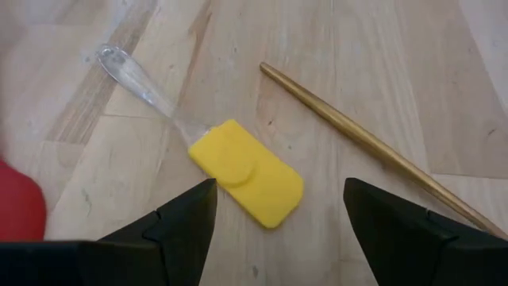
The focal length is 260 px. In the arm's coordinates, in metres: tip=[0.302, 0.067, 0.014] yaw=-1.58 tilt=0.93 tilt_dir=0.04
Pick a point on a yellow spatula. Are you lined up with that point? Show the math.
Yellow spatula: pixel (248, 183)
Spot straight below the gripper: (279, 199)
Error right in the picture ≈ -0.014 m
Error up in the picture ≈ 0.009 m
Picture right, in the arm's axes = (cos(yaw), sin(yaw)) = (cos(-1.58), sin(-1.58)) = (-0.009, -1.000)
Picture up, in the arm's axes = (-sin(yaw), cos(yaw)) = (1.000, -0.009)
Move = error right * picture right + error up * picture up = -0.014 * (-0.009, -1.000) + 0.009 * (1.000, -0.009) = (0.009, 0.014) m
Goal = tip + move = (0.302, 0.067) + (0.009, 0.014) = (0.311, 0.081) m
Length of the move = sqrt(0.009^2 + 0.014^2) = 0.017 m
Lined up (within 0.02 m)? 0.017 < 0.02, so yes
